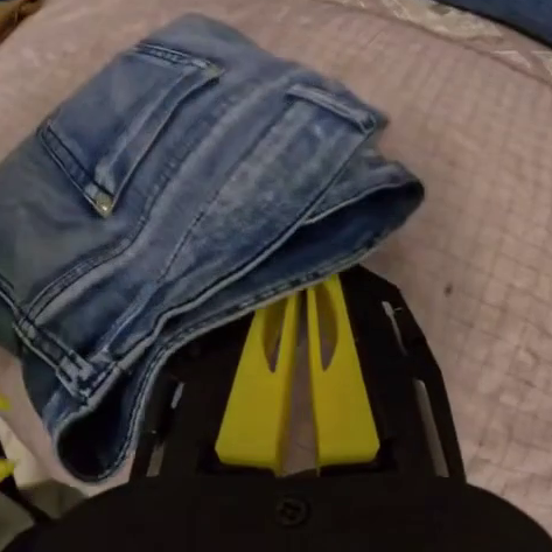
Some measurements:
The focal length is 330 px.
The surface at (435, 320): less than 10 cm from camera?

No

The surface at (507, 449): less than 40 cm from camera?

Yes

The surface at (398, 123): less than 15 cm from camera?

No

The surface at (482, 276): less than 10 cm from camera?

No

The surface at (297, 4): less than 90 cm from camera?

Yes

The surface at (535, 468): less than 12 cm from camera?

No

